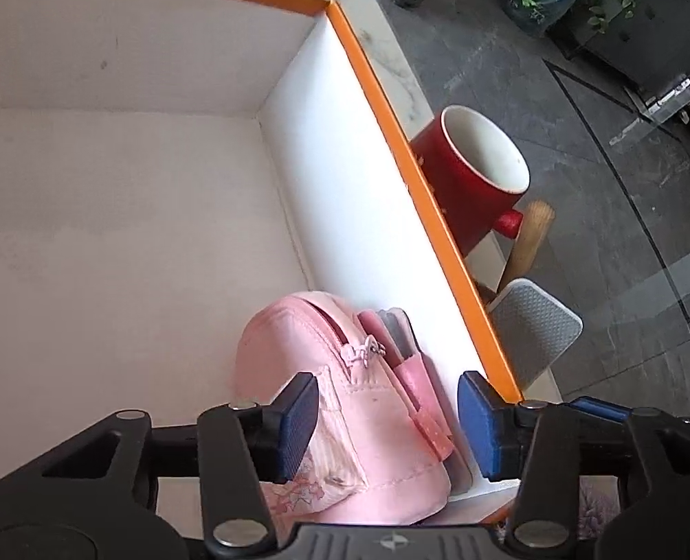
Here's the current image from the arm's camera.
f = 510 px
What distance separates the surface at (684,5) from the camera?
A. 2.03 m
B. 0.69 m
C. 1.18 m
A. 2.03 m
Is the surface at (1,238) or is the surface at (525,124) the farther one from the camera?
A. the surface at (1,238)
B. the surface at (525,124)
B. the surface at (525,124)
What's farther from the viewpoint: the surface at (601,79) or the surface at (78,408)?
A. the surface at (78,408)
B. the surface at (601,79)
B. the surface at (601,79)
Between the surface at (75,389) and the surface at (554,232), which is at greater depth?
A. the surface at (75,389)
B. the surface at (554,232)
B. the surface at (554,232)
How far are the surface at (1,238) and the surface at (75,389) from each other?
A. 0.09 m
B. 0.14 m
A. 0.09 m
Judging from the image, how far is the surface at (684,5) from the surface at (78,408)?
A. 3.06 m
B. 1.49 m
A. 3.06 m
